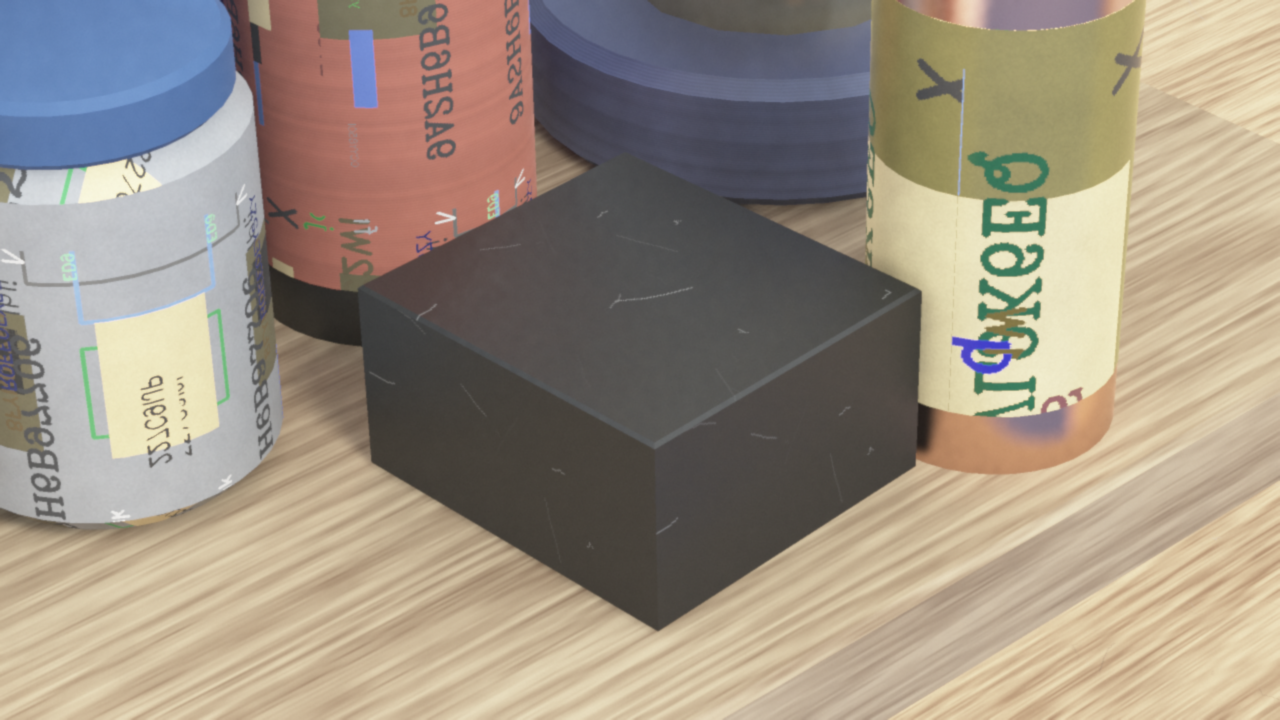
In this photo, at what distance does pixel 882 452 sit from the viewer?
65.9cm

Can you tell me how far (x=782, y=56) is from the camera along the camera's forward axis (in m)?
0.759

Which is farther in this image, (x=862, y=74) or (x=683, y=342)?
(x=862, y=74)

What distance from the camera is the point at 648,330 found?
0.634m

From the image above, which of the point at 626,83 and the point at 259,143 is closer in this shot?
the point at 259,143

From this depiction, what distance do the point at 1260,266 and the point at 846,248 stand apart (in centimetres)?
9.9

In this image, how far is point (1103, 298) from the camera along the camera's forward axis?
0.656 m

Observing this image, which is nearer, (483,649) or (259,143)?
(483,649)

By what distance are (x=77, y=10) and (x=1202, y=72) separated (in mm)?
1738

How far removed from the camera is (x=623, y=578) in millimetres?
625

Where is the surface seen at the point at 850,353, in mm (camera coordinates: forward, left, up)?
(636, -43, 1)

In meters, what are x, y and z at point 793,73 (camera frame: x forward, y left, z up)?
(0.752, -0.037, 0.069)

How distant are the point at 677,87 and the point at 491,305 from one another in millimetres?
129

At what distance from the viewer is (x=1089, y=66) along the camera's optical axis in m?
0.620

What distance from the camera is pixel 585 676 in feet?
2.013

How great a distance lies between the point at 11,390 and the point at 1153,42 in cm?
178.4

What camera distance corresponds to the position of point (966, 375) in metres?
0.657
